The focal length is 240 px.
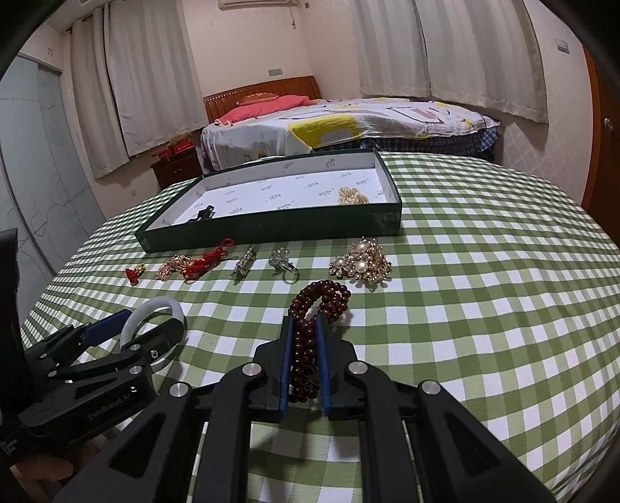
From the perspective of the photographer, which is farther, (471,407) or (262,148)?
(262,148)

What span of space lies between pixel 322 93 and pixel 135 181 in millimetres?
2429

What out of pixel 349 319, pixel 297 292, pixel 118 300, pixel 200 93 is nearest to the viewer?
pixel 349 319

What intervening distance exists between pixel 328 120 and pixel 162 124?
2.182 metres

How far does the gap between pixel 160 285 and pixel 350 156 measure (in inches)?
13.50

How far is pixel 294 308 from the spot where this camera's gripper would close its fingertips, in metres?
0.016

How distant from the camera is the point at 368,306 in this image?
0.161m

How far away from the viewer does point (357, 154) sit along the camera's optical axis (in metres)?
0.361

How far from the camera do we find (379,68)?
1435 millimetres

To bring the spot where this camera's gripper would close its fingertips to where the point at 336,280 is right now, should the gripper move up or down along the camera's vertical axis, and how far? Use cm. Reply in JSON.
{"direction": "up", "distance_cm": 2.4}

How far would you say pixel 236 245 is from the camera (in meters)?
0.254

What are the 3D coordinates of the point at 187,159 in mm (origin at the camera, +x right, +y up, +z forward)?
(-1094, 998, 1908)

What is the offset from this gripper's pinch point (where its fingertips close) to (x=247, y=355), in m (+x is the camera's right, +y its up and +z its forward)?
(-0.038, -0.024, 0.018)

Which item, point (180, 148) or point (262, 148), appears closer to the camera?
point (262, 148)

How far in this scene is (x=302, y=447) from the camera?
0.095m

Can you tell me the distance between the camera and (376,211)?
0.201m

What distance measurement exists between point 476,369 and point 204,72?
9.737 feet

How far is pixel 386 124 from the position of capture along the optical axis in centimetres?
66.3

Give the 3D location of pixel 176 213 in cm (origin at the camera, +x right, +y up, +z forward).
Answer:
(-21.6, 8.9, 36.0)

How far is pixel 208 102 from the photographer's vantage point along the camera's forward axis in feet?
6.373

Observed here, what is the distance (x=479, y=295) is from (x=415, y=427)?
5.32 inches

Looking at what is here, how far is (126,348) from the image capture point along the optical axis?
10.5 cm

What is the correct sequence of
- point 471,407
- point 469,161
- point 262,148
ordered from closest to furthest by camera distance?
point 471,407 → point 469,161 → point 262,148

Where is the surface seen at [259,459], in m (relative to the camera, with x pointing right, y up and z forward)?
(-0.023, -0.101, 0.092)

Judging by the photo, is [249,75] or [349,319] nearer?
[349,319]

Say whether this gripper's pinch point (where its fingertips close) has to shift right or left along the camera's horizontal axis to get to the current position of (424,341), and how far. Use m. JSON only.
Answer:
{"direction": "right", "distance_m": 0.075}

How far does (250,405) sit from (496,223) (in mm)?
293
